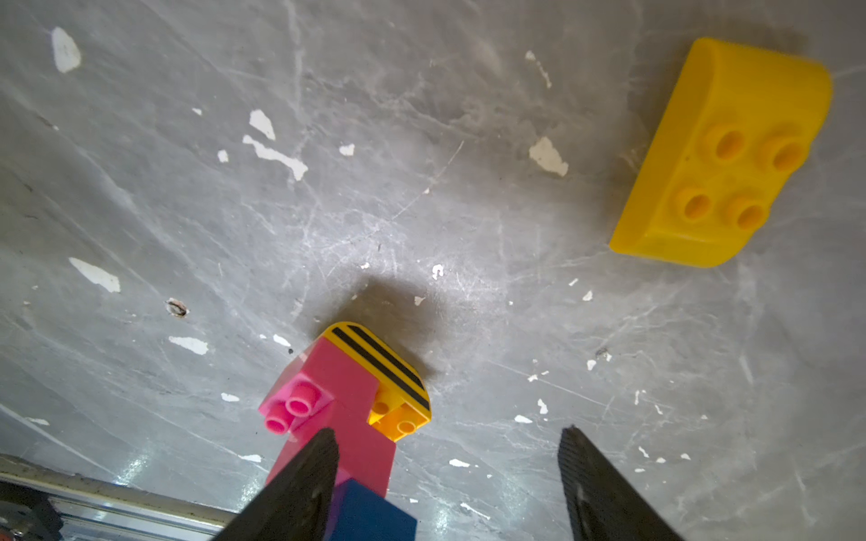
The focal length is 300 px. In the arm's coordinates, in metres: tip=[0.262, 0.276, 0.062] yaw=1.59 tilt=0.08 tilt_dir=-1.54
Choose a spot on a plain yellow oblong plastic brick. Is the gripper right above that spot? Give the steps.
Plain yellow oblong plastic brick: at (747, 109)
Where the gripper would land: (453, 328)
Offset right in the picture ~ 0.081 m
Offset up in the picture ~ 0.088 m
Picture right, in the arm's axes = (cos(yaw), sin(yaw)) = (cos(1.59), sin(1.59)) = (-0.019, 1.000)
Picture up, in the arm's axes = (-sin(yaw), cos(yaw)) = (-1.000, -0.019)
Move = offset right * picture right + offset up * picture up = 0.081 * (-0.019, 1.000) + 0.088 * (-1.000, -0.019) = (-0.090, 0.079) m
Goal = tip + move = (0.262, 0.276) + (-0.090, 0.079) = (0.172, 0.355) m
Length of the move = sqrt((-0.090)**2 + 0.079**2) = 0.120 m
Lined up (within 0.02 m)? 0.120 >= 0.02, so no
